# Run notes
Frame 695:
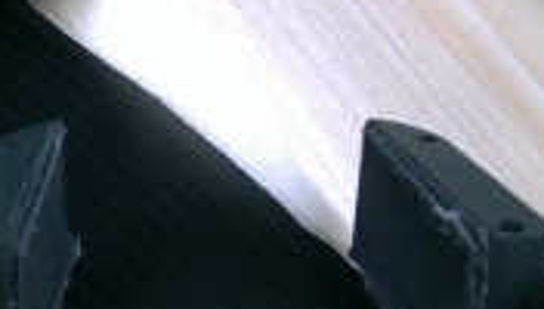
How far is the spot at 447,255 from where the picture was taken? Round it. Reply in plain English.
About 8 cm.

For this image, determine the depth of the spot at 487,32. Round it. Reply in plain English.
About 15 cm.

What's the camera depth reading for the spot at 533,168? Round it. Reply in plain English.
It's 14 cm away.

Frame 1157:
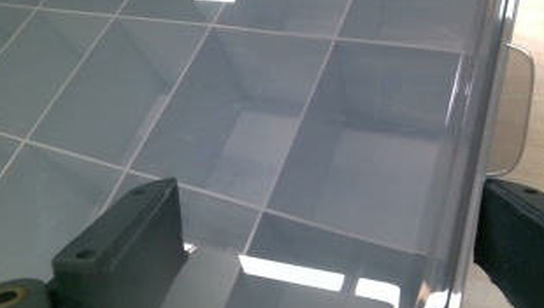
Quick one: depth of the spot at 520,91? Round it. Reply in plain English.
Roughly 19 cm from the viewpoint.

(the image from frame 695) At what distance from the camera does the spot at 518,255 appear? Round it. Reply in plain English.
7 cm or so.

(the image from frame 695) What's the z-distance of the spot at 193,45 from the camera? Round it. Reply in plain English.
Depth: 14 cm.

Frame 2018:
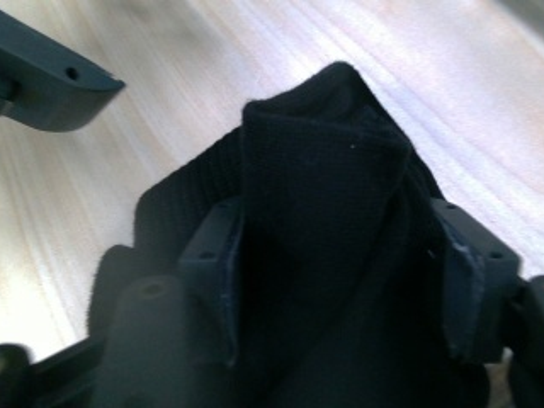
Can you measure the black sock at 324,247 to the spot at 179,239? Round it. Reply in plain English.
Best guess: 4 cm.

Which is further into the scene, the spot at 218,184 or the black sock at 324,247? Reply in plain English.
Probably the spot at 218,184.

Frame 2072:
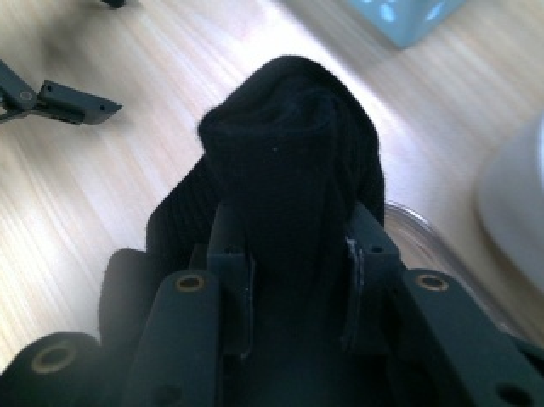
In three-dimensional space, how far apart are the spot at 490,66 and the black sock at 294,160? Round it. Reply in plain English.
About 15 cm.

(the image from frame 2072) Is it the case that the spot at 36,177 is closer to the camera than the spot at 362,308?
No.

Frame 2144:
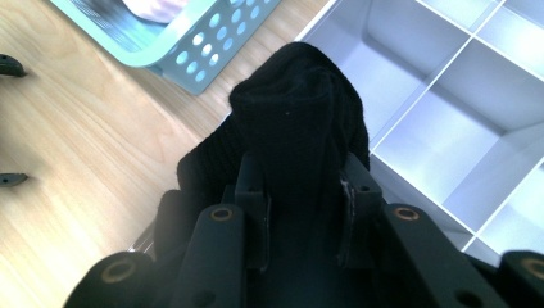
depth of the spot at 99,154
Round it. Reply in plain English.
Roughly 23 cm.

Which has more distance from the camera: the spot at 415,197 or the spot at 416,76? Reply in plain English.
The spot at 416,76 is farther.

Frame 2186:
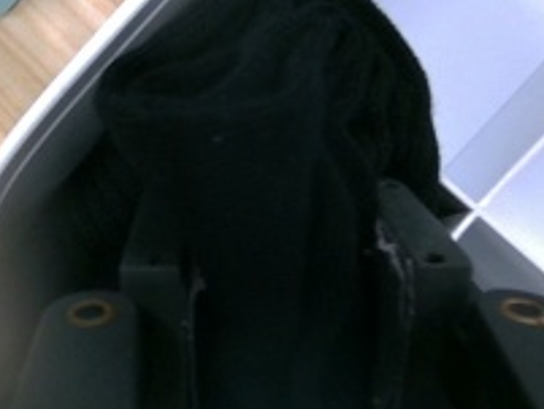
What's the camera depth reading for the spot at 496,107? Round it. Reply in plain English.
Somewhere near 16 cm.

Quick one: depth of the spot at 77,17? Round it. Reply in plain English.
16 cm or so.

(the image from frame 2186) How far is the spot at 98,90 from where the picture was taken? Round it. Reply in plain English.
Roughly 8 cm from the viewpoint.

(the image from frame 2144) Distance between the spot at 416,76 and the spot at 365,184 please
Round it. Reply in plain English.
Straight line: 16 cm.

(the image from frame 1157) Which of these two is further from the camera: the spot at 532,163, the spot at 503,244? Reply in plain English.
the spot at 532,163

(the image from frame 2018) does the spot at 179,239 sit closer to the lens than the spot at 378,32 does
Yes.

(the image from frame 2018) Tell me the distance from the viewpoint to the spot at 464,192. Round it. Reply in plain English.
I'd estimate 11 cm.

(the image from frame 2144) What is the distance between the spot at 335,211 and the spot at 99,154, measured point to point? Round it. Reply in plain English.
Approximately 22 cm.

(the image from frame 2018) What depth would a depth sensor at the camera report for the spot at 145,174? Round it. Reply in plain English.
Looks like 14 cm.

